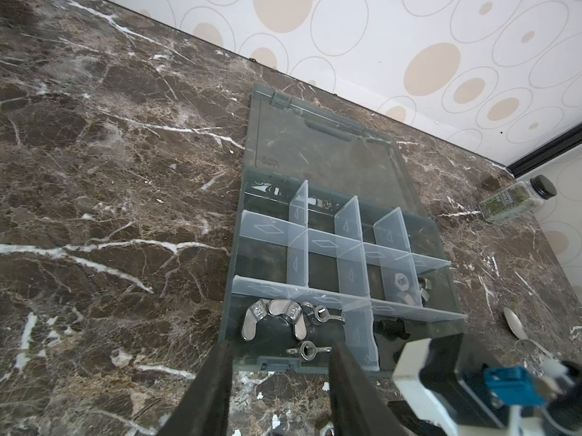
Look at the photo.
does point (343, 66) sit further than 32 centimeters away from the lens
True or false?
true
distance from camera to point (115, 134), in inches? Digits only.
11.5
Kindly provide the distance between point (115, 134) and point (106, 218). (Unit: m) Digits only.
0.109
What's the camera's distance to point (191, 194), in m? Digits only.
0.298
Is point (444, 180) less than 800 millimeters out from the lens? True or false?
true
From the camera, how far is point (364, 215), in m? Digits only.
0.369
